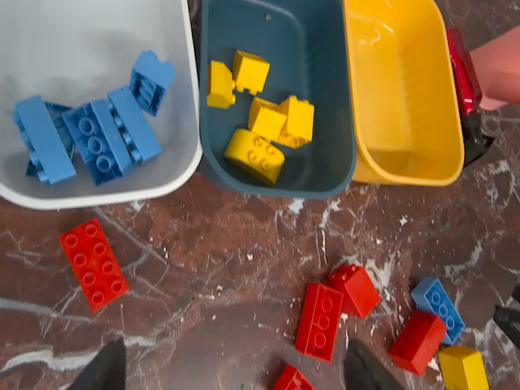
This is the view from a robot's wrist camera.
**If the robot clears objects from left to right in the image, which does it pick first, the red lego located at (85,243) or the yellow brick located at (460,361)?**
The red lego.

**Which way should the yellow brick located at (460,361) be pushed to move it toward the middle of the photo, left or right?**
Left.

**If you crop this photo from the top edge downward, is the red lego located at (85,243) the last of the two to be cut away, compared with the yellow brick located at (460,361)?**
No.

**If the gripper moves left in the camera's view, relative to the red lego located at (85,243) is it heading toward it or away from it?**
Toward it.

